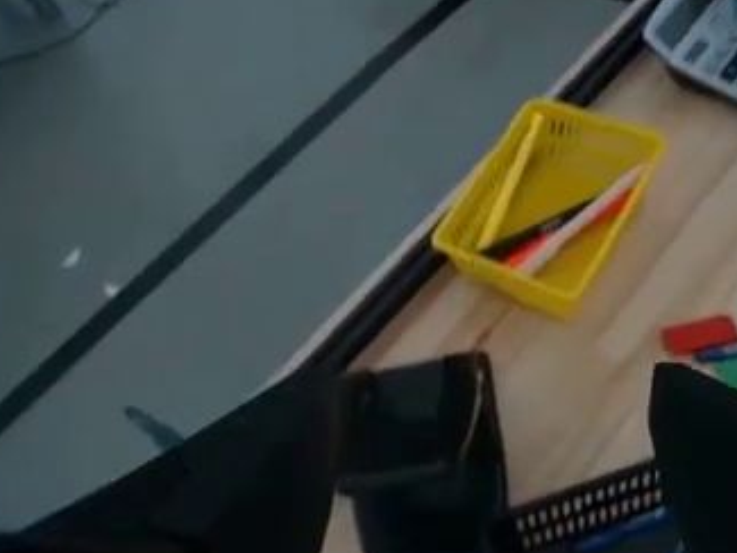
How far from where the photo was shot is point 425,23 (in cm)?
207.3

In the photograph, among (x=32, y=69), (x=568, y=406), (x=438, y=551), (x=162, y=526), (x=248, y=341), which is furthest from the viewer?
(x=32, y=69)

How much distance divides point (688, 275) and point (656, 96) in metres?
0.181

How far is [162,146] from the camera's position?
2.029 meters

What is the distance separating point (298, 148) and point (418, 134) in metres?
0.312

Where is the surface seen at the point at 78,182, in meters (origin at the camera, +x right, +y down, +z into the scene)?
(-0.761, -0.249, 2.023)

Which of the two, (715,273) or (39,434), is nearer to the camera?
(715,273)

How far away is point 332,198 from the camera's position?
1775mm

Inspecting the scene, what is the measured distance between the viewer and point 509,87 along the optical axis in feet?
6.051

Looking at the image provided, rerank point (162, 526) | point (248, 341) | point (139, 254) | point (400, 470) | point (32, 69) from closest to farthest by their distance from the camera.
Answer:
point (162, 526) < point (400, 470) < point (248, 341) < point (139, 254) < point (32, 69)

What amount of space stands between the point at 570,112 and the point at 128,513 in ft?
1.718

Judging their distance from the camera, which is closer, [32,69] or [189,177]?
[189,177]

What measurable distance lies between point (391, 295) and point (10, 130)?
2.028m

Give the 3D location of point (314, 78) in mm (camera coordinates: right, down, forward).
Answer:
(-144, -546, 2046)

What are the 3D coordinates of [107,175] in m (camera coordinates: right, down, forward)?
(-0.682, -0.267, 2.014)

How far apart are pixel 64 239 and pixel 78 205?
0.109 m

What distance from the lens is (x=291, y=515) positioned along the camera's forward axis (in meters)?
0.082

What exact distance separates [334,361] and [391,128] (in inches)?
55.63

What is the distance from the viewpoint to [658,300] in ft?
1.634

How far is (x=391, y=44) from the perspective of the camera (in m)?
2.054

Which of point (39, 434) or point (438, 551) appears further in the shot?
point (39, 434)

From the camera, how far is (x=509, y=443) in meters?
0.473

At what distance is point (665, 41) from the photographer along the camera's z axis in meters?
0.584
